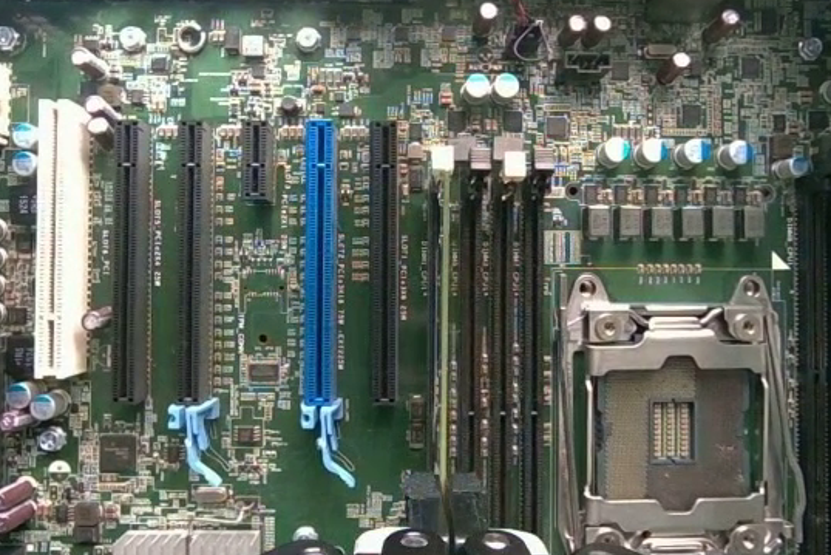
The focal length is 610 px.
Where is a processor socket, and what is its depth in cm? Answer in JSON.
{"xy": [678, 421], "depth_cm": 20.1}
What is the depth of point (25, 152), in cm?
19.3
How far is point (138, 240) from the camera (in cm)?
19.4
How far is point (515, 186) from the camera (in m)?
0.19
